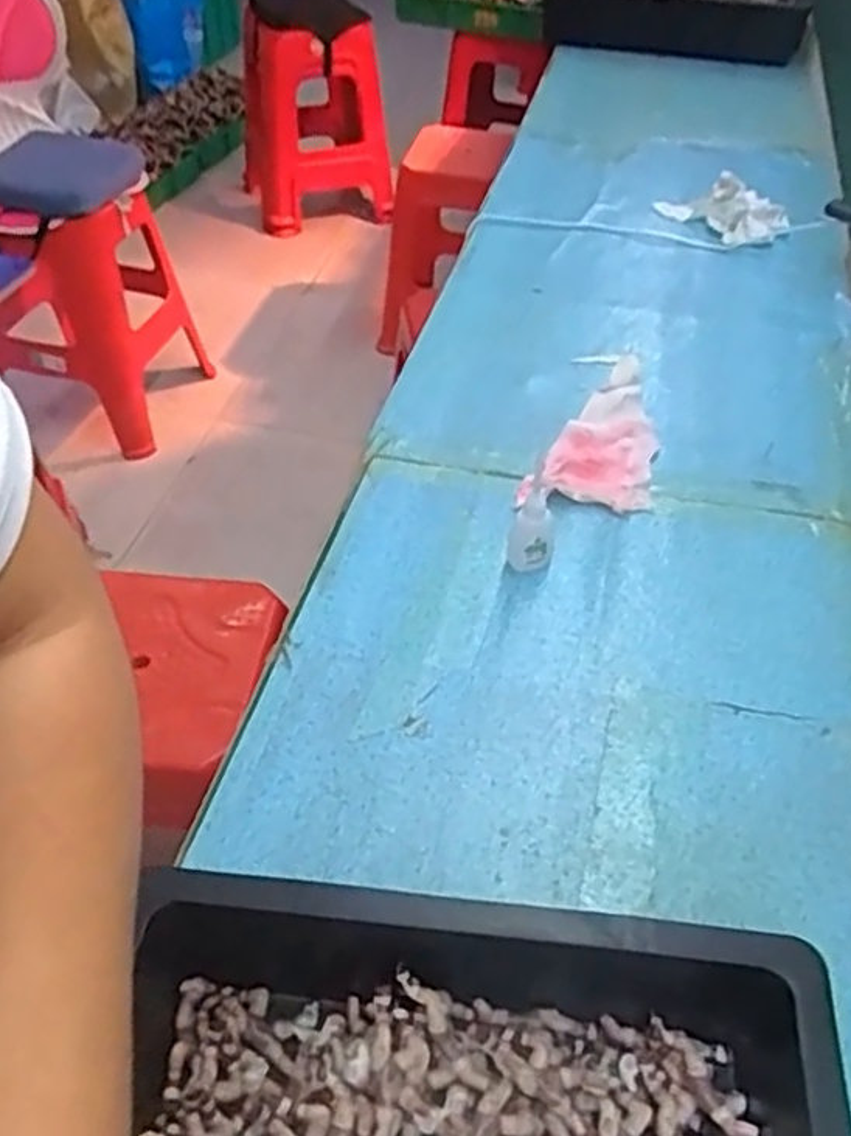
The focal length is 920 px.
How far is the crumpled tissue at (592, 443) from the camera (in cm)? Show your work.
Endpoints: (625, 353), (625, 513)
Actual size: about 13.9 cm
Size in pixels = 513 - 353 = 160 px
Depth = focal length * actual size / size in pixels = 920 * 13.9 / 160 = 79.9 cm
